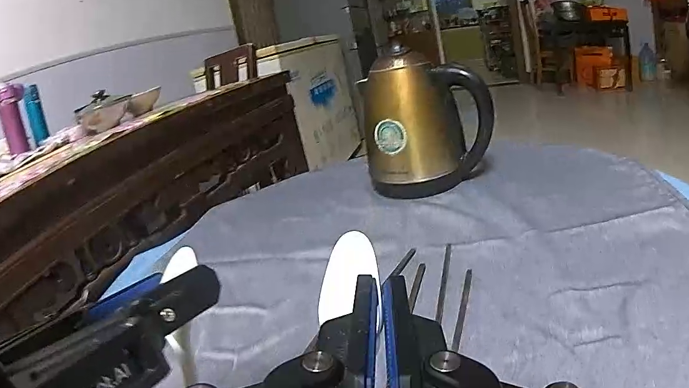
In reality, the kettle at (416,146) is 7.7 inches wide.
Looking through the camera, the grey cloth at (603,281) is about 12.8 inches away.
